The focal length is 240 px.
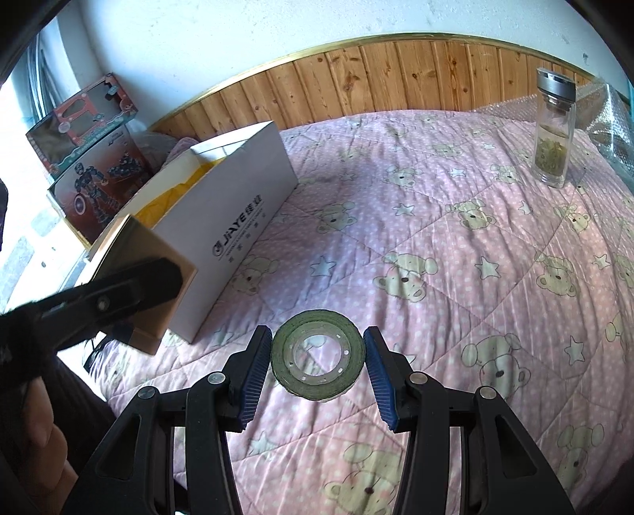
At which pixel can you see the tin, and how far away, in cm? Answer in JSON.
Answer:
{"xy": [159, 246], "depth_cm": 8.9}

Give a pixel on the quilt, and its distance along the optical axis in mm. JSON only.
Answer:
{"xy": [436, 246], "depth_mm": 234}

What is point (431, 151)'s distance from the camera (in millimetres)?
359

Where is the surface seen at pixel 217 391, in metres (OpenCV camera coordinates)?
(-0.034, 0.042, 0.070)

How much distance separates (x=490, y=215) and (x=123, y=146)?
115.1cm

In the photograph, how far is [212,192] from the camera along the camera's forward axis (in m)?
0.238

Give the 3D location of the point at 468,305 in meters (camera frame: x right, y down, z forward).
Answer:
(0.133, 0.032, 0.182)

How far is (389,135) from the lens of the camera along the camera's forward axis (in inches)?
16.96

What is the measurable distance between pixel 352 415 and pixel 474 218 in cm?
24.7

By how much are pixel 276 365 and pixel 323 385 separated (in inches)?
1.00

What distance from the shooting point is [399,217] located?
0.896 ft

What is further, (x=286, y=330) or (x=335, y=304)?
(x=335, y=304)

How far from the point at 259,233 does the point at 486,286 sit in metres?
0.282

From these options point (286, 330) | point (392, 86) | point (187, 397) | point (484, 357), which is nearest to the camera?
point (187, 397)

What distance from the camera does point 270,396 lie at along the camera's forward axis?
0.182 meters

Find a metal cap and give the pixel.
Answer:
[556, 84]

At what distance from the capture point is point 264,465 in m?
0.142

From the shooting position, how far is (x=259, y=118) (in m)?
0.649

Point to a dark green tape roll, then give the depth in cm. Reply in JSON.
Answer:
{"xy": [353, 357], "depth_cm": 11.1}

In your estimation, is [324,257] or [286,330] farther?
[324,257]

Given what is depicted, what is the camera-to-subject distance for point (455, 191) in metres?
0.277
